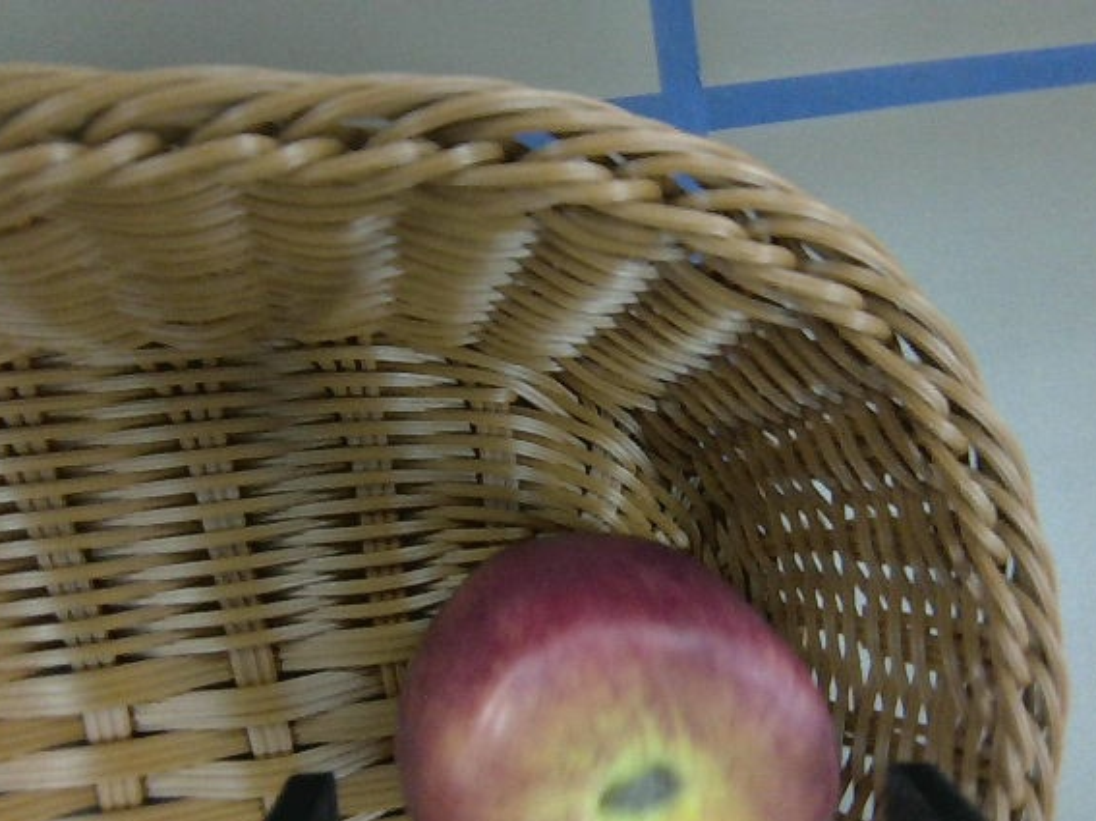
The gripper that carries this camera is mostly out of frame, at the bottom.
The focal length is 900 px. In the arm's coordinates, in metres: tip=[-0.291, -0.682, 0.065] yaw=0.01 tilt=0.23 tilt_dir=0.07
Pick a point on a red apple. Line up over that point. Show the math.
Red apple: at (619, 752)
Where the gripper would land: (605, 787)
Error right in the image ≈ 0.001 m
Error up in the image ≈ 0.007 m
Image right, in the arm's axes = (cos(yaw), sin(yaw)) = (cos(0.01), sin(0.01)) = (1.000, 0.010)
Image up, in the arm's axes = (-sin(yaw), cos(yaw)) = (-0.010, 1.000)
Move = error right × image right + error up × image up = 0.001 × (1.000, 0.010) + 0.007 × (-0.010, 1.000) = (0.001, 0.007) m
Target = tip + move = (-0.291, -0.682) + (0.001, 0.007) = (-0.290, -0.675) m
Distance to move = √(0.001² + 0.007²) = 0.007 m
Lined up already (within 0.02 m)? 0.007 < 0.02, so yes
